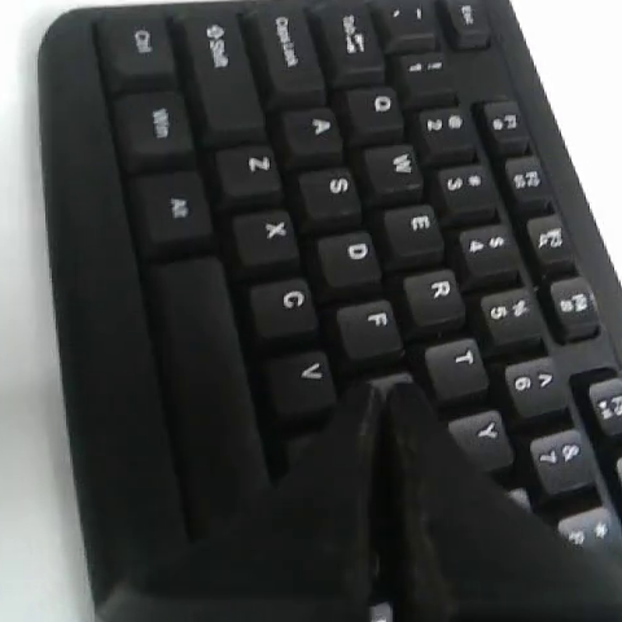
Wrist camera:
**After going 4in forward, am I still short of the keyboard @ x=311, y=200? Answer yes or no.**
No

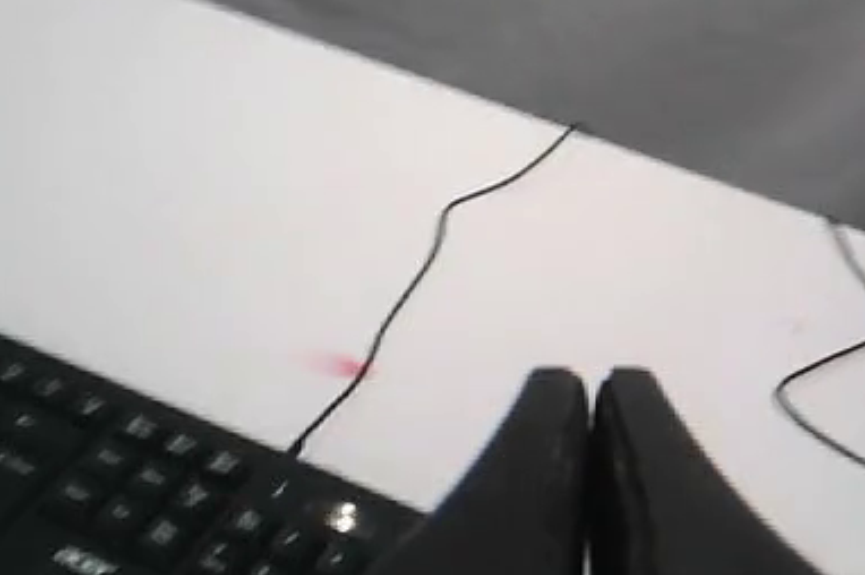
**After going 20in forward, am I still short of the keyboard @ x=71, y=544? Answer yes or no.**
No

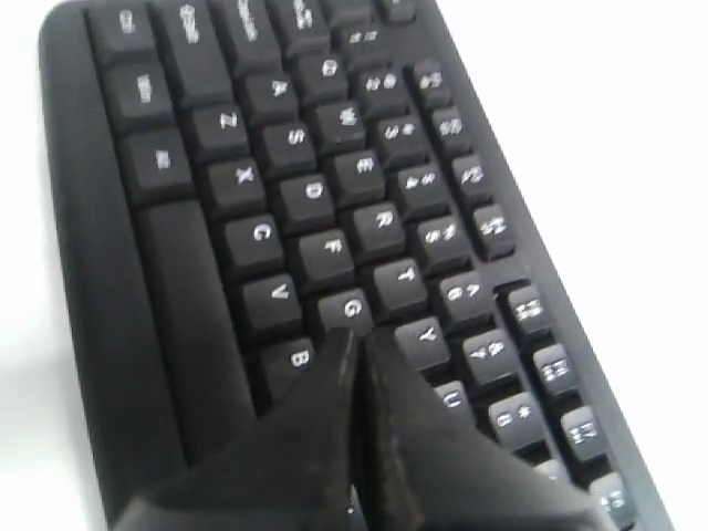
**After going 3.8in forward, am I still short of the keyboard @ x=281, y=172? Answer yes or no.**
No

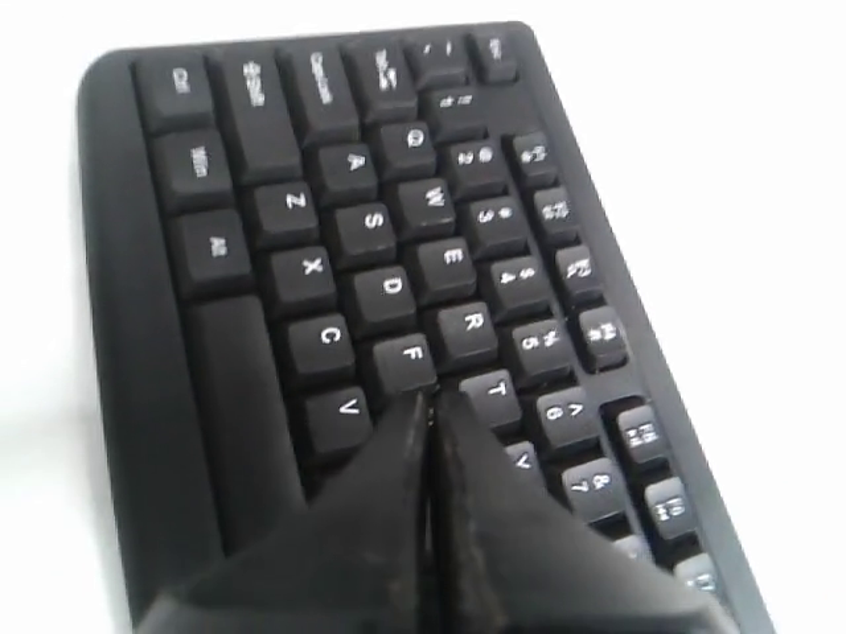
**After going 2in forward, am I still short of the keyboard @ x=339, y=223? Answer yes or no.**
Yes

